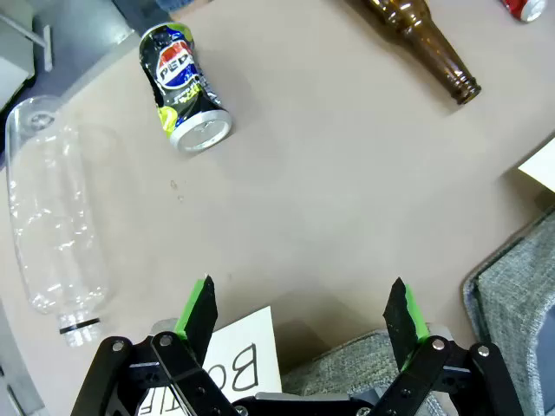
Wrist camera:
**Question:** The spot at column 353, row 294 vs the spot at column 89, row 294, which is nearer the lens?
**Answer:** The spot at column 353, row 294.

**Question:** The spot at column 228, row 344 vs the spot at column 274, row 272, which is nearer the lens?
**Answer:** The spot at column 228, row 344.

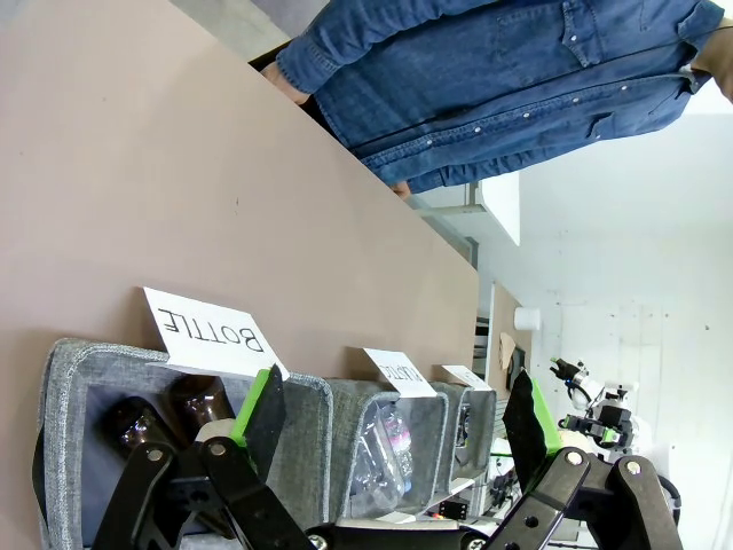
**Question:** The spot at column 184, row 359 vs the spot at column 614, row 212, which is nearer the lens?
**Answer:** The spot at column 184, row 359.

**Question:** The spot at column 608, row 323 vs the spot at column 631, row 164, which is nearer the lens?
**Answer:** The spot at column 631, row 164.

